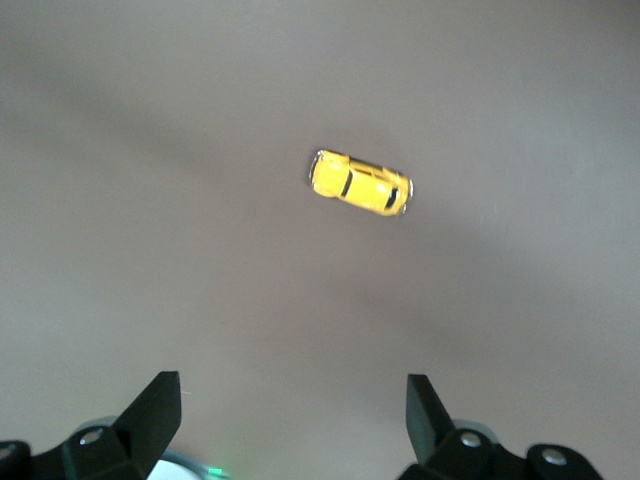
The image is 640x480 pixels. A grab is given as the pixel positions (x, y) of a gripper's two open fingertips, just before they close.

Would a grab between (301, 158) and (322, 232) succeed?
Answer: No

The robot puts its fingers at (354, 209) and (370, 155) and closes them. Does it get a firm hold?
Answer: Yes

